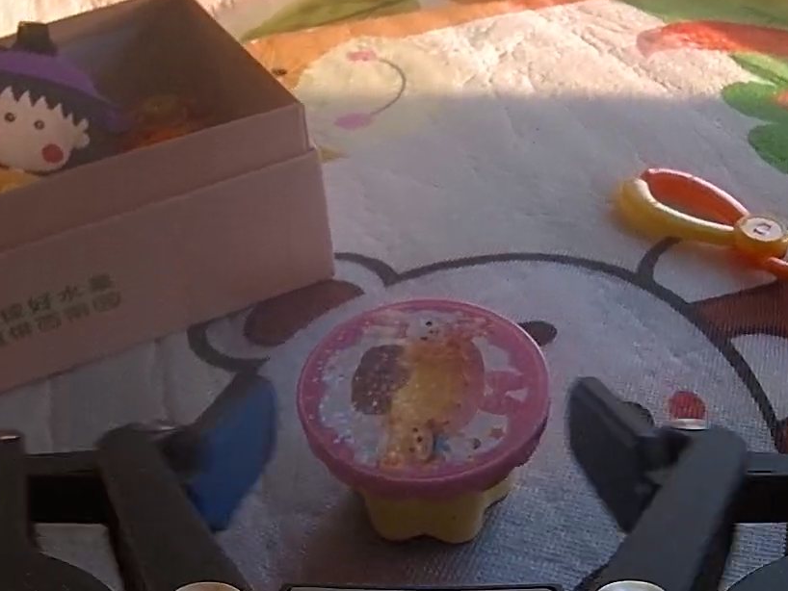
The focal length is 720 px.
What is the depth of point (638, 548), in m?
0.068
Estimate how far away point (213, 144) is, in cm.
20.8
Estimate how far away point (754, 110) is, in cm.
35.4
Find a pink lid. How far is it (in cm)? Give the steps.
Location: (429, 396)
Edge pixels: (298, 398), (548, 398)
Size in the image = 548 - 298 = 250 px
Actual size ~ 5.4 cm
Distance = focal length * actual size / size in the image = 720 * 5.4 / 250 = 15.6 cm
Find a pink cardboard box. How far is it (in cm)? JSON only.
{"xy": [17, 287], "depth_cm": 19.2}
